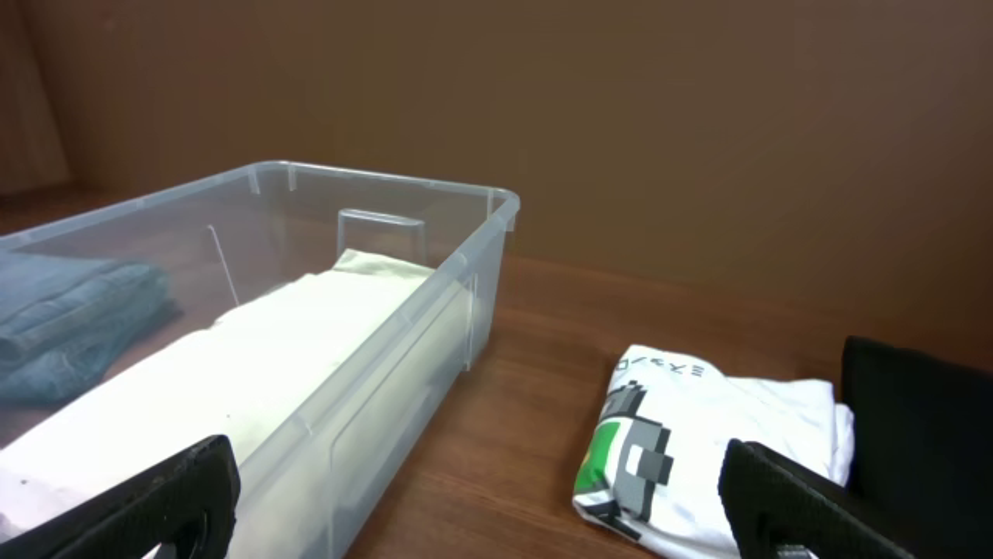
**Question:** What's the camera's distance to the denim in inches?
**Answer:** 14

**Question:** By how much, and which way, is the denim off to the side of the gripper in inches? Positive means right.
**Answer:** -12

